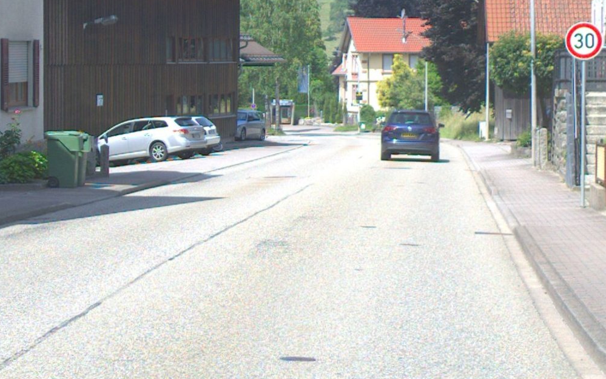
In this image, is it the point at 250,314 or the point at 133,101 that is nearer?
the point at 250,314

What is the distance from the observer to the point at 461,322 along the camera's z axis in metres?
15.8

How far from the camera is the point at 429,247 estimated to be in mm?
24320

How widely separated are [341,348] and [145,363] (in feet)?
5.15

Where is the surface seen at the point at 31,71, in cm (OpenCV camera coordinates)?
(-590, -253, 4489)

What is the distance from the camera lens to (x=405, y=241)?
25506 millimetres

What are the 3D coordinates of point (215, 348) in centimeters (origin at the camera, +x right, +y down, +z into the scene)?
(-58, 103, 1357)

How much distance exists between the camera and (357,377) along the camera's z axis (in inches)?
485

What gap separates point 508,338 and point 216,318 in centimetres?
224

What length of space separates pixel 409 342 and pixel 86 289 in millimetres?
4288

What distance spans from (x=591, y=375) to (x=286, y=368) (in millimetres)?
1860

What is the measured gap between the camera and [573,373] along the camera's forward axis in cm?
1286

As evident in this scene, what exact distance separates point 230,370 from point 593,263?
28.8ft

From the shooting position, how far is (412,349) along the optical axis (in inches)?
545

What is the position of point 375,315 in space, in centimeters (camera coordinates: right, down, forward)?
(56, 96, 1615)

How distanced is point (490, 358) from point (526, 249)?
1133 cm

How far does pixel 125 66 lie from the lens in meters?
78.2

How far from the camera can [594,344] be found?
14624 mm

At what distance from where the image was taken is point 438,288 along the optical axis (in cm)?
1878
